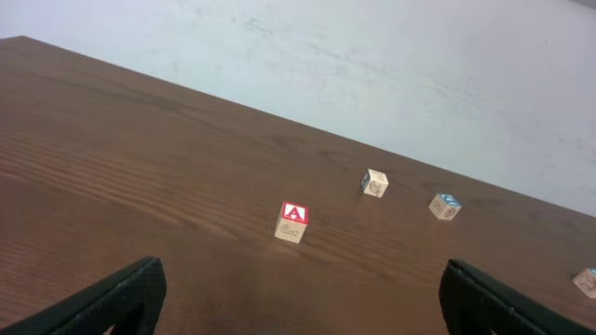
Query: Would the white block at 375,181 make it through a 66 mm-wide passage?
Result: yep
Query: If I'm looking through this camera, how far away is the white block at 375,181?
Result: roughly 0.458 m
